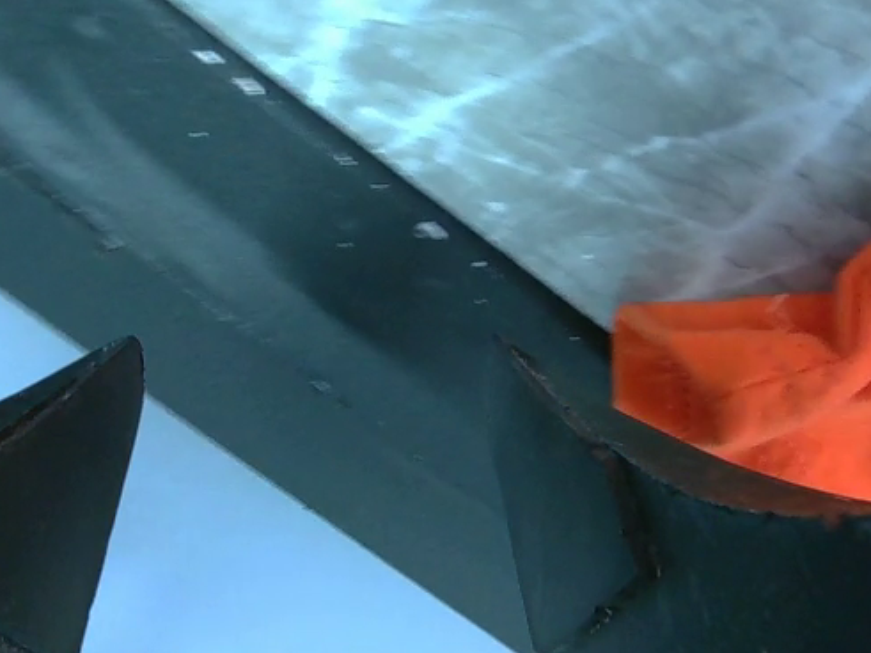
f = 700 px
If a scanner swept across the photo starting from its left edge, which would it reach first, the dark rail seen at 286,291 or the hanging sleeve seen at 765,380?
the dark rail
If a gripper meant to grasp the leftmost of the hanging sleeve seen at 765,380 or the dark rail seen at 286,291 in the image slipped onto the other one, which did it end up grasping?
the hanging sleeve
